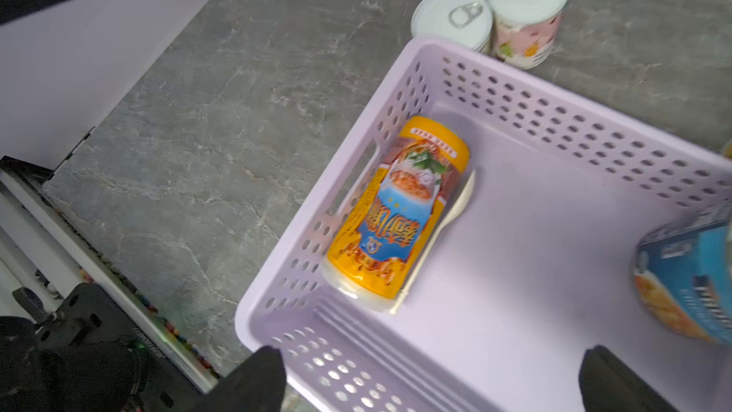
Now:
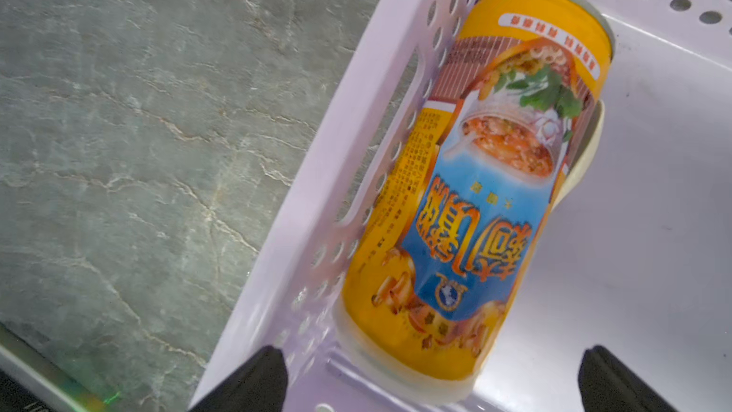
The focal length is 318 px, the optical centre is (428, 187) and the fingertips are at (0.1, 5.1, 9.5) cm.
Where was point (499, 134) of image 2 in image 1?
[402, 178]
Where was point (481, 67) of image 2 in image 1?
[401, 149]
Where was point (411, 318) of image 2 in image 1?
[355, 257]
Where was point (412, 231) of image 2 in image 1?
[363, 222]
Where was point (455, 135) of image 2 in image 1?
[387, 178]
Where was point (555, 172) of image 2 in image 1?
[433, 198]
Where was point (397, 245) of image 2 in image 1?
[356, 229]
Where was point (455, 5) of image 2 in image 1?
[397, 122]
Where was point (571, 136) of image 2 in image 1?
[442, 182]
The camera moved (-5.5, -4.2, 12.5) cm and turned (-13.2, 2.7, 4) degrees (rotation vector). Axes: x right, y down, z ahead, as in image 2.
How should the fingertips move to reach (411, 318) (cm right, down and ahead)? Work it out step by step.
Same point in image 1: (355, 257)
Lens distortion: small
Corrected for the turn = (355, 257) rotated by (13.2, -2.7, -4) degrees = (344, 188)
Shift in y = 188 − 318 = -130 px
Pixels from centre = 188 − 187 = 1 px
Depth = (focal length × move down − pixels from centre × move ahead) ÷ shift = (318 × (-4.2) − 1 × 12.5) ÷ (-130) = (-1335.6 − 12.5) ÷ (-130) = -1348.1 ÷ (-130) = 10.4 cm
Right of the camera ≈ -0.6 cm
Down from the camera ≈ 4.0 cm
From the fingertips = (right, down, depth) − fingertips = (-0.6, 4.0, 10.4) − (0.1, 5.1, 9.5) = (-0.7, -1.1, 0.9) cm
Would closing now pinch that exact spot? maybe
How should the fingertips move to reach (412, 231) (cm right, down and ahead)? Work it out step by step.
Same point in image 1: (363, 222)
Lens distortion: small
Corrected for the turn = (363, 222) rotated by (13.2, -2.7, -4) degrees = (347, 153)
Shift in y = 153 − 231 = -78 px
Pixels from centre = 153 − 187 = -34 px
Depth = (focal length × move down − pixels from centre × move ahead) ÷ shift = (318 × (-4.2) − (-34) × 12.5) ÷ (-78) = (-1335.6 − (-425)) ÷ (-78) = -910.6 ÷ (-78) = 11.7 cm
Right of the camera = (x − centre x) × depth ÷ focal length = (412 − 428) × 11.7 ÷ 318 = -0.6 cm
Down from the camera = (y − centre y) × depth ÷ focal length = (231 − 187) × 11.7 ÷ 318 = 1.6 cm
From the fingertips = (right, down, depth) − fingertips = (-0.6, 1.6, 11.7) − (0.1, 5.1, 9.5) = (-0.7, -3.5, 2.2) cm
Would closing now pinch that exact spot? no
